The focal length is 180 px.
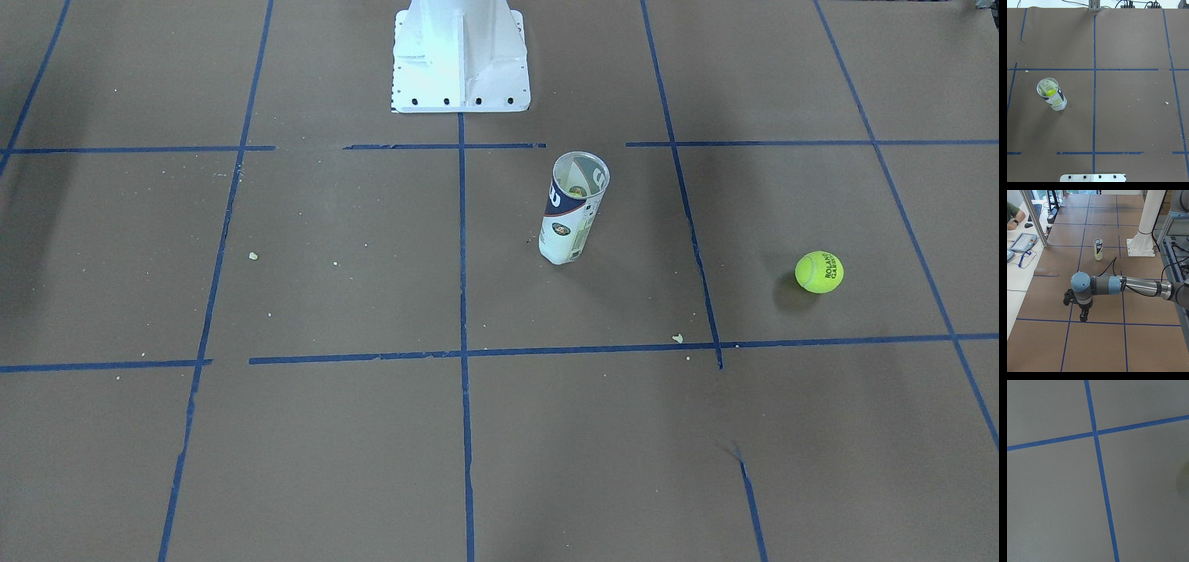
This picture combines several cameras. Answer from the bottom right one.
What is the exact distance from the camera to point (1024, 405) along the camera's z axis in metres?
0.383

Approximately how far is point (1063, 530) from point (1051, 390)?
313mm

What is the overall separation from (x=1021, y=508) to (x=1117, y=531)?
8.77 inches

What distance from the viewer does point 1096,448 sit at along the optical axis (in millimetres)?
391

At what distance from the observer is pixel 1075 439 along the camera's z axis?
1.277 feet

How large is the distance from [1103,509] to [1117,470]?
0.092 metres

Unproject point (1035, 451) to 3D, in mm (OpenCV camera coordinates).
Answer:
(-139, -44, 388)

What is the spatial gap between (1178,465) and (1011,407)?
392 mm

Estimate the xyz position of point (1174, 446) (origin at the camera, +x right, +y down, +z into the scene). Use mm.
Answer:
(169, -54, 396)

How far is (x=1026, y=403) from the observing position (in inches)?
15.08

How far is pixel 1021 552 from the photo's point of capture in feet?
1.297

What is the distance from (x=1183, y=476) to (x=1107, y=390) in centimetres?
25.3

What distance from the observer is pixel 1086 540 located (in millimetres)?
398

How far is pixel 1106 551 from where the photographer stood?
15.76 inches

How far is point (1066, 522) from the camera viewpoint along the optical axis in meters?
0.395

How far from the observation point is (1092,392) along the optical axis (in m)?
0.386

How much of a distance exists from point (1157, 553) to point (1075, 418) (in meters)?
0.355

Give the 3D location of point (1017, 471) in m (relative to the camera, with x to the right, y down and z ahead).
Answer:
(-0.181, 0.002, 0.388)
